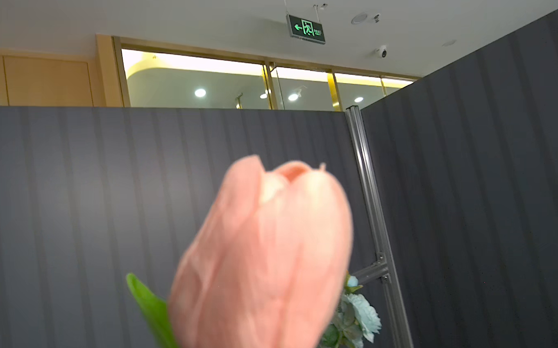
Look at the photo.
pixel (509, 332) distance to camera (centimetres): 71.3
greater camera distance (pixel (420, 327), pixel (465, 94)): pixel (420, 327)
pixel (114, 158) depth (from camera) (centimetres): 50.8
